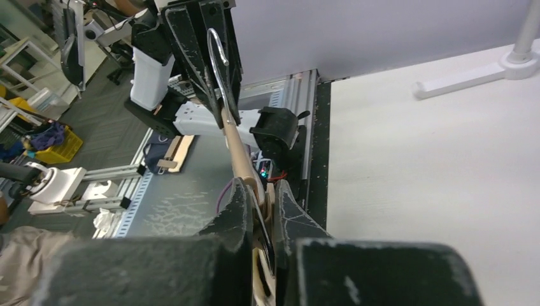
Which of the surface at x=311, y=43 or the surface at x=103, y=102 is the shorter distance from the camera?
surface at x=311, y=43
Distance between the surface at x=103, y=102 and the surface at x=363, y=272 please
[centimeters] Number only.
390.9
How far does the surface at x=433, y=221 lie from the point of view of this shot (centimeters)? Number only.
44.0
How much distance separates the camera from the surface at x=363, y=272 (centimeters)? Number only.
3.2
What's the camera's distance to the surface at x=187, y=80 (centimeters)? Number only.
32.7
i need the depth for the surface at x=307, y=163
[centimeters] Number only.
60.5
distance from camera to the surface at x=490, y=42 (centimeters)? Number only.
64.4
